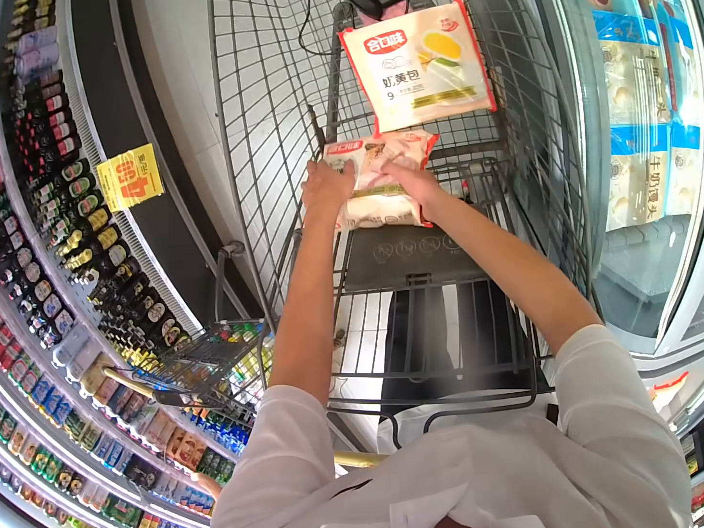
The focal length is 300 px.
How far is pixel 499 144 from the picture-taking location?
1.845 ft

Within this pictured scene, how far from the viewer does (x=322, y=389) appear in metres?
0.337

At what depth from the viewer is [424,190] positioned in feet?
1.366

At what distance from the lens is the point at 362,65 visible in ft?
1.467

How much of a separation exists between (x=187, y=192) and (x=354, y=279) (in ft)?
3.846

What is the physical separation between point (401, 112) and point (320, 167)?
0.180m

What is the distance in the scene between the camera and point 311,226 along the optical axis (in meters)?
0.419

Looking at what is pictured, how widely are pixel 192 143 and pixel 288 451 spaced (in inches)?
52.92

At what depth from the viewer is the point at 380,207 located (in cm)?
47.2

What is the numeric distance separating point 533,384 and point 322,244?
0.333 metres

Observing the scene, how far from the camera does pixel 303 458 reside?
22.9cm

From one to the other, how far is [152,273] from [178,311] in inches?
9.01

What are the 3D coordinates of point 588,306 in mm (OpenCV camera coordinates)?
(250, 49, 235)

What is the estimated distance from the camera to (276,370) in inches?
12.78

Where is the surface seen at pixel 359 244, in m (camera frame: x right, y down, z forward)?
(0.013, -0.036, 0.550)

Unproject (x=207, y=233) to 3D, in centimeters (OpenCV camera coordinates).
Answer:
(-70.9, -14.2, 132.1)

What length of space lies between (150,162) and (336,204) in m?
0.959

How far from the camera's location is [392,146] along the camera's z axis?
0.501 meters
